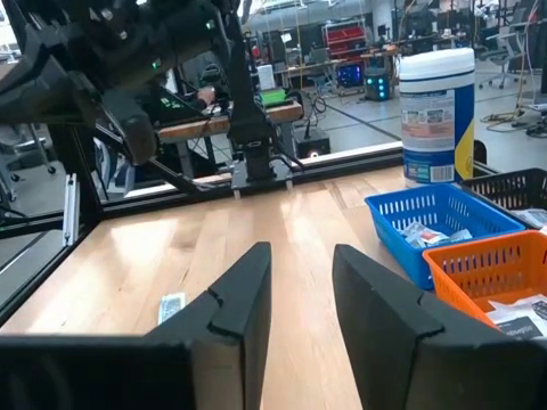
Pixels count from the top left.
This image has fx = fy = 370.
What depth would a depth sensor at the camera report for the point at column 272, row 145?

The picture puts the point at column 272, row 145 at a depth of 29.7in.

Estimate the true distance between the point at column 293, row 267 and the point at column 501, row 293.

The distance from the point at column 293, row 267 to the point at column 501, row 293 is 9.2in.

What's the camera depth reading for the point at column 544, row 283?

Measured from the camera, the point at column 544, row 283 is 13.8in away.

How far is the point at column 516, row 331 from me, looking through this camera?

Seen from the camera, the point at column 516, row 331 lies at a depth of 11.6in.

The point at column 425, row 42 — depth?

The distance from the camera to the point at column 425, row 42 comes out to 162.2in.

